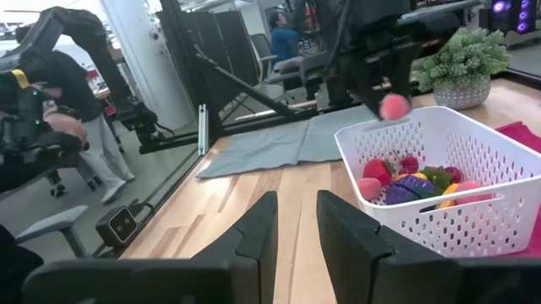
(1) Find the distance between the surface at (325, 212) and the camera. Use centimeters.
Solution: about 9.2 centimeters
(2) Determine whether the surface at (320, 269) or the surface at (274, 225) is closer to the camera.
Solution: the surface at (274, 225)
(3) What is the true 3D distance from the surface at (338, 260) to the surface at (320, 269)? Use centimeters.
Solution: about 23.1 centimeters
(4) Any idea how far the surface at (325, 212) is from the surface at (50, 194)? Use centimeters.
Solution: about 425.3 centimeters
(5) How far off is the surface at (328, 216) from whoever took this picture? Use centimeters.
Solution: about 8.9 centimeters
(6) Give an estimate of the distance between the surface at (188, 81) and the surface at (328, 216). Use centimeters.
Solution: about 73.7 centimeters
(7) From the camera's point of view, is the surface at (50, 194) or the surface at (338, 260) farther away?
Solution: the surface at (50, 194)
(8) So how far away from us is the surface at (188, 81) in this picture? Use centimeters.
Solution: about 75.0 centimeters
